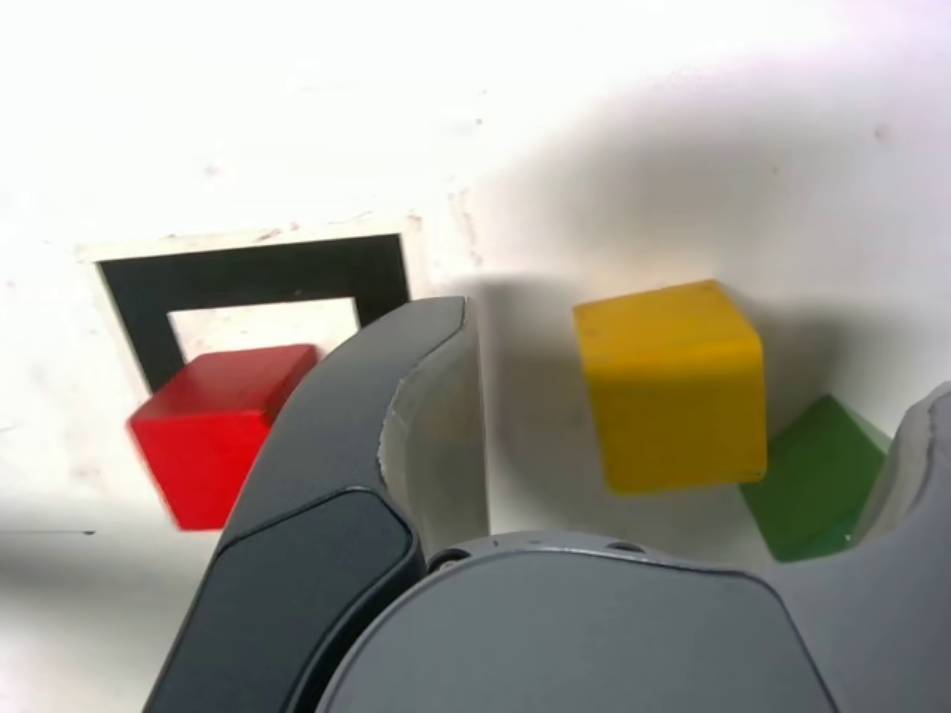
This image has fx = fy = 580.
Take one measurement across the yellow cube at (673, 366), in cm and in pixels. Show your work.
Physical span ≈ 5.4 cm
Endpoints: (660, 290), (694, 485)
Apparent span = sqrt((694 - 660)^2 + (485 - 290)^2) = 198 px
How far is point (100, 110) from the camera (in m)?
0.158
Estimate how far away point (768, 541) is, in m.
0.166
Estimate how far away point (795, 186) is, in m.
0.152
